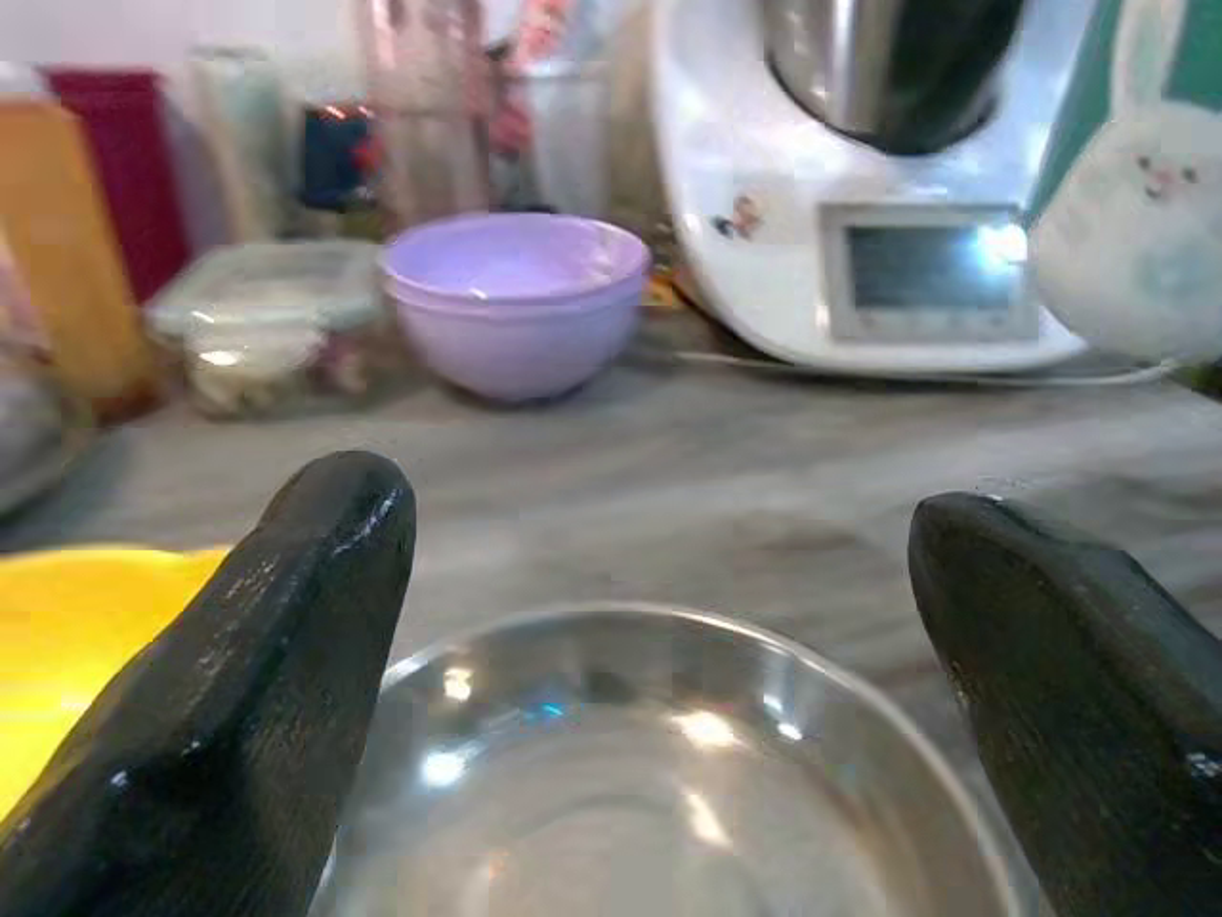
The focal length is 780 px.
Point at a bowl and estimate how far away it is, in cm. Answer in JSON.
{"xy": [520, 304], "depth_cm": 36.3}
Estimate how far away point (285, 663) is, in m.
0.063
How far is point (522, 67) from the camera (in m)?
0.543
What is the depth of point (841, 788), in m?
0.190
